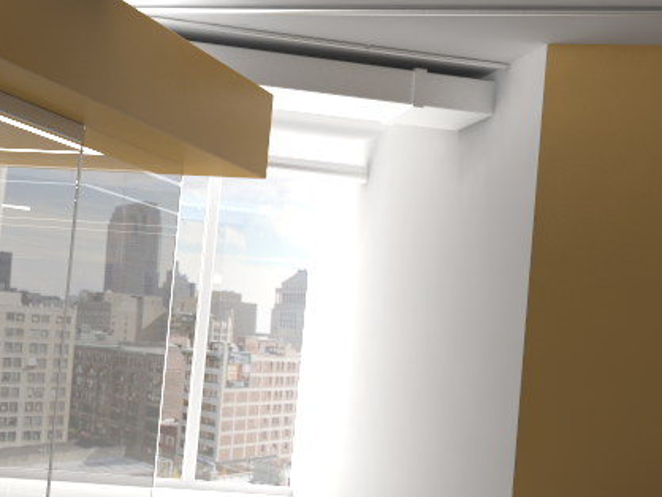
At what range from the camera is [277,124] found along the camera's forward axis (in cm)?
1616

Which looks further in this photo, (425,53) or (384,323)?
(384,323)

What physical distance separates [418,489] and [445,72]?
3.93 m

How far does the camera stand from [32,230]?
8.88 m

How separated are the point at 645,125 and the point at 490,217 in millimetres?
1726

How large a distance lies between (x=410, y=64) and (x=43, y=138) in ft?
14.3

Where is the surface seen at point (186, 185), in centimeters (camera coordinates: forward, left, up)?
(1863, 193, 83)

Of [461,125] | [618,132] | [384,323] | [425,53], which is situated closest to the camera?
[618,132]

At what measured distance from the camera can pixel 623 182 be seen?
35.9 feet

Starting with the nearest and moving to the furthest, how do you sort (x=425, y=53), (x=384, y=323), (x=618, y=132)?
1. (x=618, y=132)
2. (x=425, y=53)
3. (x=384, y=323)

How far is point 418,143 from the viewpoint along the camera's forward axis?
14.5m

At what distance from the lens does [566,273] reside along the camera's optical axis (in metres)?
11.0

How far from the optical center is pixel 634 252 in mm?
10870

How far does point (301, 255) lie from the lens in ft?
62.2

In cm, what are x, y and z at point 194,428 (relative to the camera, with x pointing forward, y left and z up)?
(1843, 181, -237)

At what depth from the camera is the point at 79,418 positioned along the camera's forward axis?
31.6ft

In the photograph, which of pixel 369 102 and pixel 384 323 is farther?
pixel 384 323

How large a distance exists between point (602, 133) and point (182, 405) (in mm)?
8967

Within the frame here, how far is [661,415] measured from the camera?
1069 centimetres

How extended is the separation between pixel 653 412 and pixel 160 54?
15.0ft

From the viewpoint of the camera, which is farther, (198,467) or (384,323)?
(198,467)

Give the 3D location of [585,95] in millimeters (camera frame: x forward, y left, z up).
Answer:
(11104, -1991, 1197)

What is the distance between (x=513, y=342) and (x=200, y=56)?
3.42 m
